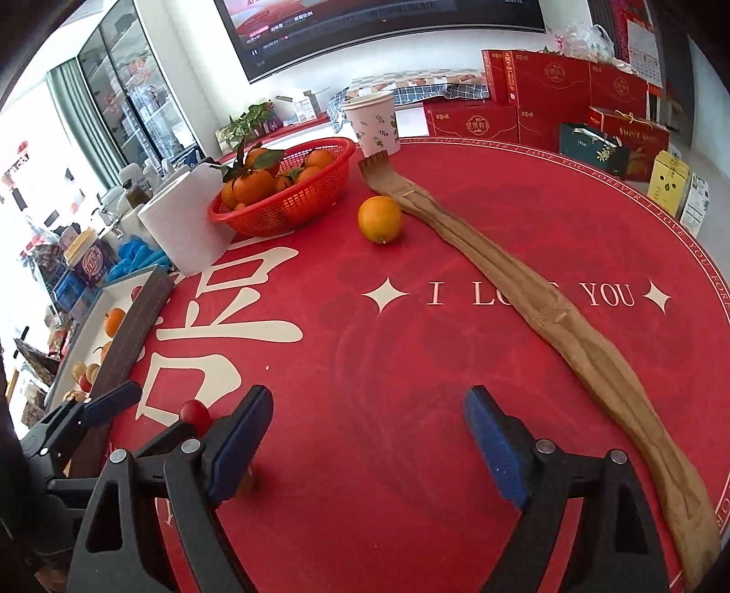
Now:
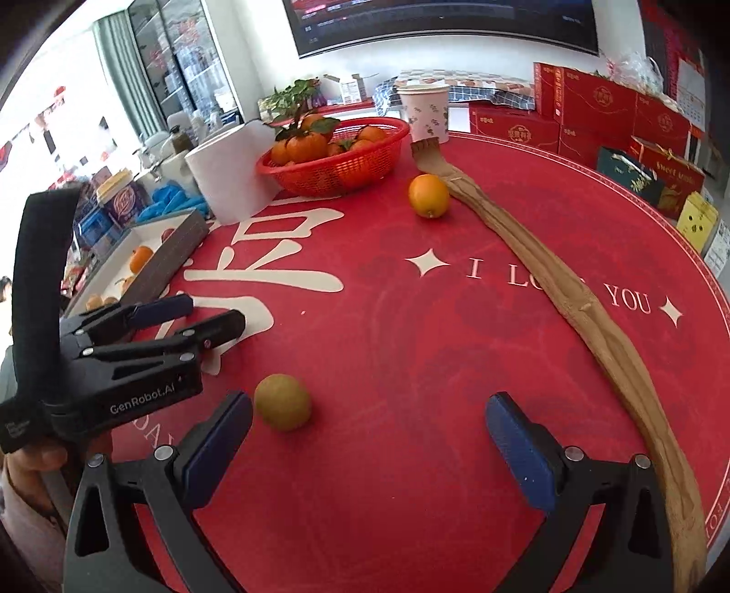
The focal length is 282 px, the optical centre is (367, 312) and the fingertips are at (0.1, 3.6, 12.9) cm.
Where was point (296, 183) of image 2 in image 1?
[247, 226]
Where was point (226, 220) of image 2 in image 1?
[188, 271]
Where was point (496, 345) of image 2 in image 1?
[467, 378]
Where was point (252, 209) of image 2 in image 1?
[211, 257]
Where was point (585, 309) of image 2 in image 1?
[559, 321]
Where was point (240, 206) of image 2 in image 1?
[199, 256]
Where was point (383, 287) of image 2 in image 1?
[343, 330]
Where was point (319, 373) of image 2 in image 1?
[288, 433]
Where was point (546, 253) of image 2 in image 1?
[511, 263]
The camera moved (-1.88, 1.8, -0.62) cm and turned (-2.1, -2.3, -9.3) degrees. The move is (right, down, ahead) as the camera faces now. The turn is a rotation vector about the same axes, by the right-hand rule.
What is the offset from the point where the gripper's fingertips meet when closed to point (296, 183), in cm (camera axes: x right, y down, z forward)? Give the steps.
Same point in image 1: (247, 226)
Lens distortion: too large to triangulate
Estimated depth ≈ 24.4 cm
Right of the camera ≈ -6.8 cm
Down from the camera ≈ -12.4 cm
From the fingertips = (right, down, depth) − fingertips = (-6.8, -12.4, 24.4) − (0.1, 3.6, 12.9) = (-6.9, -16.0, 11.5) cm
If I closed now, would that point be between the fingertips? no
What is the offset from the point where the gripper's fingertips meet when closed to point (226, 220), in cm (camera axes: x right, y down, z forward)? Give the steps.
Same point in image 1: (188, 271)
Lens distortion: too large to triangulate
Estimated depth ≈ 28.3 cm
Right of the camera ≈ -16.3 cm
Down from the camera ≈ -10.6 cm
From the fingertips = (right, down, depth) − fingertips = (-16.3, -10.6, 28.3) − (0.1, 3.6, 12.9) = (-16.4, -14.2, 15.4) cm
If I closed now, would that point be between the fingertips? no
